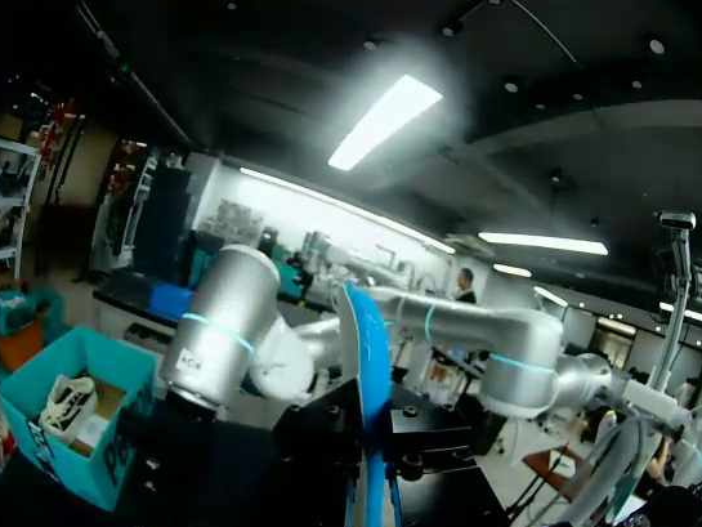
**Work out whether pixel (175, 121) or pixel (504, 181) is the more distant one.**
Pixel (175, 121)

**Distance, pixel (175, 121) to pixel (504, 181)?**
504 cm

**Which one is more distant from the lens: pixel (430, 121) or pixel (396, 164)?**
Pixel (396, 164)

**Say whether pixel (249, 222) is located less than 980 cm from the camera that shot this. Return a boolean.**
True

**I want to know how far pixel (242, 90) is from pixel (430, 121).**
265 cm

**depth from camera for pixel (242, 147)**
471 cm

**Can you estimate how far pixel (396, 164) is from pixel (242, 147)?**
304 cm

